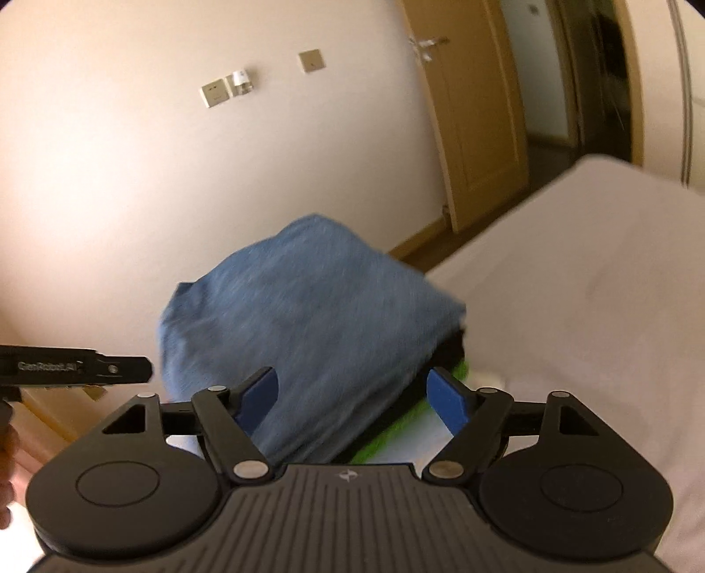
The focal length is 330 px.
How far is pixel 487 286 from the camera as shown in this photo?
0.48 metres

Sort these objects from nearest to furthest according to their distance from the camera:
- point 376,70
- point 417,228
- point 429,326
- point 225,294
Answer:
point 429,326 < point 225,294 < point 376,70 < point 417,228

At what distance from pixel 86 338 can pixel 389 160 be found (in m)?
1.47

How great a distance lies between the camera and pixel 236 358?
245 mm

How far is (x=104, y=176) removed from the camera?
795 mm

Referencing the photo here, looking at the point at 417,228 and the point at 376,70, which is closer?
the point at 376,70

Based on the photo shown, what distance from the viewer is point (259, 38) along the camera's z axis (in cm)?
86.0

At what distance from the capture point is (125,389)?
1088 millimetres

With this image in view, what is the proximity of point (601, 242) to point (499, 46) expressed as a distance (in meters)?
1.58

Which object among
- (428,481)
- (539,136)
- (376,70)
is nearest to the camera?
(428,481)

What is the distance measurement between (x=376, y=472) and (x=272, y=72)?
127.8 cm

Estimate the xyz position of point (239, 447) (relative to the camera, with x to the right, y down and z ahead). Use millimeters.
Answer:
(-25, 32, 65)

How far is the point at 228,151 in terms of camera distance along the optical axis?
1012 mm

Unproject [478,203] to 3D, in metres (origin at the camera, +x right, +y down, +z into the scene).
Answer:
(0.690, -0.542, 1.667)

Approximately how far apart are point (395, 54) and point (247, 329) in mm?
1450

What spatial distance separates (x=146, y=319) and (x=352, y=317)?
1.14 m

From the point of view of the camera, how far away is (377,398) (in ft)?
0.73

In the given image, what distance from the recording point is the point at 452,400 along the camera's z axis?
0.329ft

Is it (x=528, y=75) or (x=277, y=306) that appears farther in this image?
(x=528, y=75)

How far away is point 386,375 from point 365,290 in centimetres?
7.5

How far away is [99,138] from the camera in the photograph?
0.73m

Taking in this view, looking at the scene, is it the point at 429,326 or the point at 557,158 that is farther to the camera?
the point at 557,158

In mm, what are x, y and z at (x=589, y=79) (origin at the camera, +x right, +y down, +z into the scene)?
(2208, -2073, 1922)
